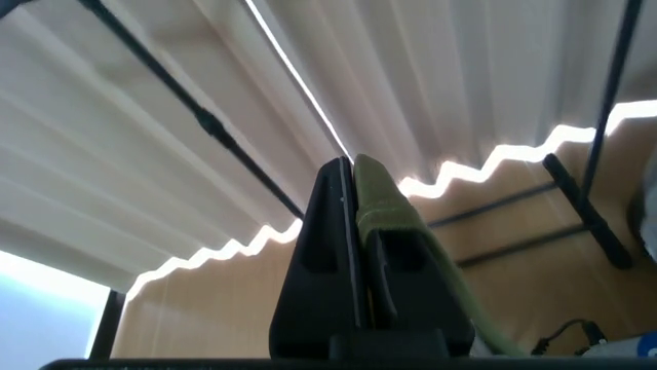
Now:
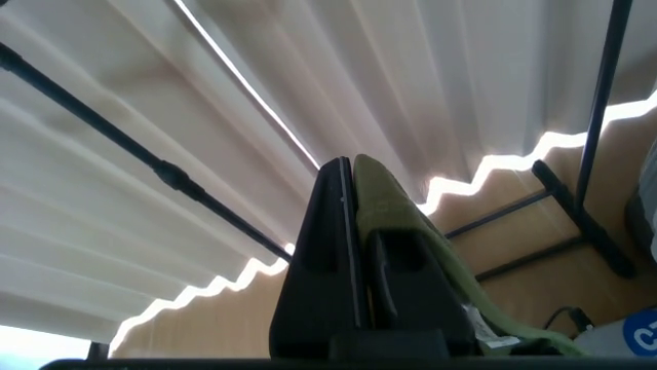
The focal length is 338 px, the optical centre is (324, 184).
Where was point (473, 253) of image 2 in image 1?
[476, 235]
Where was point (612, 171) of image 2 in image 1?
[620, 167]
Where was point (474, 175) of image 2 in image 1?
[485, 162]
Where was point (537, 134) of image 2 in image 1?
[550, 126]
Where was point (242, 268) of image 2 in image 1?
[255, 234]
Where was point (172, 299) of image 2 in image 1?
[187, 259]
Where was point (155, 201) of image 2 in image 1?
[183, 158]
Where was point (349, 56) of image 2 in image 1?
[376, 31]
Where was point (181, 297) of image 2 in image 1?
[195, 258]
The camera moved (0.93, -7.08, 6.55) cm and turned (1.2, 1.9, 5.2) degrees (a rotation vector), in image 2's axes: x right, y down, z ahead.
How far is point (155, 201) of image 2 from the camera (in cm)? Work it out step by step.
In image 1: (183, 158)
Lens distortion: small
With the camera's turn undone = (183, 158) rotated by (-1.2, -1.9, -5.2) degrees = (168, 178)
Parallax in y = 178 − 201 = -23 px
Pixels from centre = 178 − 184 = -6 px
Depth = (focal length × move down − pixels from centre × move ahead) / parallax = (338 × (-7.08) − (-6) × 6.55) / (-23) = (-2393.04 − (-39.3)) / (-23) = -2353.74 / (-23) = 102.3 cm
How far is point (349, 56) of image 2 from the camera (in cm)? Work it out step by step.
In image 1: (376, 31)
Lens distortion: small
With the camera's turn undone = (376, 31) rotated by (-1.2, -1.9, -5.2) degrees = (351, 37)
Parallax in y = 37 − 56 = -19 px
Pixels from centre = 37 − 184 = -147 px
Depth = (focal length × move down − pixels from centre × move ahead) / parallax = (338 × (-7.08) − (-147) × 6.55) / (-19) = (-2393.04 − (-962.85)) / (-19) = -1430.19 / (-19) = 75.3 cm
